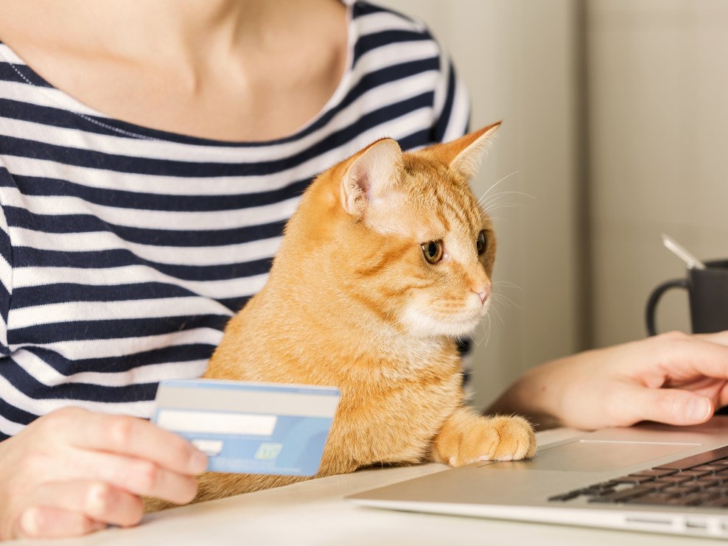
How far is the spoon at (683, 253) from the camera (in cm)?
127.9
